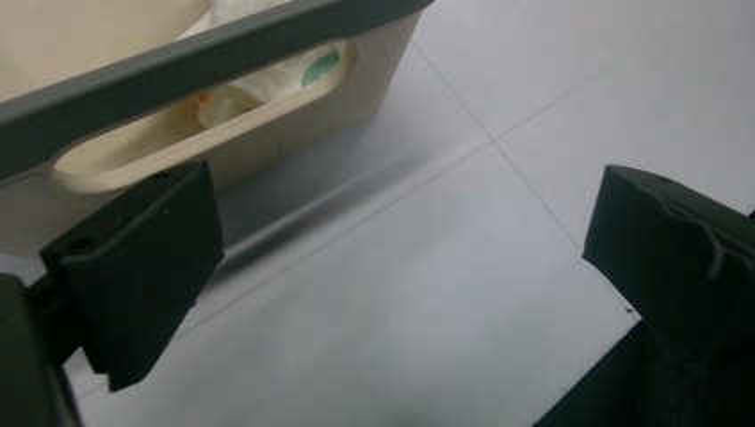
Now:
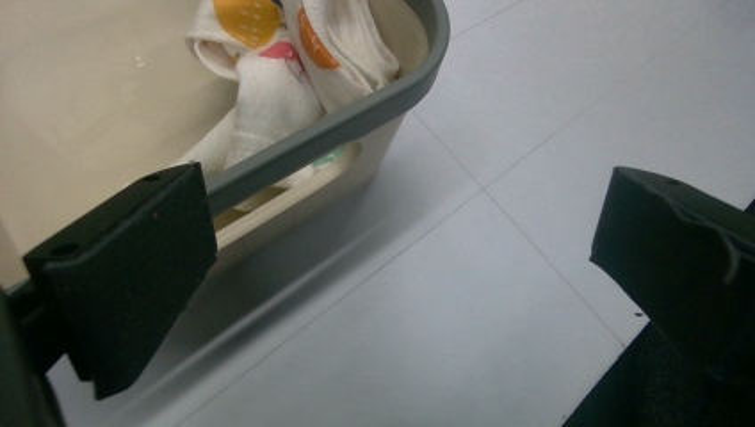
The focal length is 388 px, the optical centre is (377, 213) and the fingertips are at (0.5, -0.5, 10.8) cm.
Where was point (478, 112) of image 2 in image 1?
[492, 60]
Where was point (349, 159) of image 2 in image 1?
[344, 71]
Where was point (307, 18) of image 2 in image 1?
out of view
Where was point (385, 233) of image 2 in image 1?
[383, 177]
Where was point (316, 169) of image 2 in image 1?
[304, 85]
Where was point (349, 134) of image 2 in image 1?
[339, 28]
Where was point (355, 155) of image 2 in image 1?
[350, 67]
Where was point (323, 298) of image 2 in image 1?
[307, 240]
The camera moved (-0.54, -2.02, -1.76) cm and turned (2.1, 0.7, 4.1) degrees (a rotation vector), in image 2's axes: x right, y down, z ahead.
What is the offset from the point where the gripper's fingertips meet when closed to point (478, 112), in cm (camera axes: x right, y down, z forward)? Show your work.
Same point in image 1: (492, 60)
Lens distortion: small
Without the rotation = (492, 60) rotated by (-2.1, -0.7, -4.1) degrees = (475, 69)
Disparity in y = 69 − 112 = -43 px
Pixels from centre = 69 − 213 = -144 px
Depth = (focal length × move down − pixels from centre × move ahead) / disparity = (388 × (-2.02) − (-144) × (-1.76)) / (-43) = (-783.76 − 253.44) / (-43) = -1037.2 / (-43) = 24.1 cm
Right of the camera = (x − centre x) × depth / focal length = (478 − 377) × 24.1 / 388 = 6.3 cm
Down from the camera = (y − centre y) × depth / focal length = (112 − 213) × 24.1 / 388 = -6.3 cm
From the fingertips = (right, down, depth) − fingertips = (6.3, -6.3, 24.1) − (0.5, -0.5, 10.8) = (5.8, -5.8, 13.3) cm
Between the fingers? no
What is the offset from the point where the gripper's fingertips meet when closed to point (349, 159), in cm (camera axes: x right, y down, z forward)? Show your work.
Same point in image 1: (344, 71)
Lens distortion: small
Without the rotation = (344, 71) rotated by (-2.1, -0.7, -4.1) degrees = (330, 90)
Disparity in y = 90 − 159 = -69 px
Pixels from centre = 90 − 213 = -123 px
Depth = (focal length × move down − pixels from centre × move ahead) / disparity = (388 × (-2.02) − (-123) × (-1.76)) / (-69) = (-783.76 − 216.48) / (-69) = -1000.24 / (-69) = 14.5 cm
Right of the camera = (x − centre x) × depth / focal length = (349 − 377) × 14.5 / 388 = -1.0 cm
Down from the camera = (y − centre y) × depth / focal length = (159 − 213) × 14.5 / 388 = -2.0 cm
From the fingertips = (right, down, depth) − fingertips = (-1.0, -2.0, 14.5) − (0.5, -0.5, 10.8) = (-1.5, -1.5, 3.7) cm
Between the fingers? no
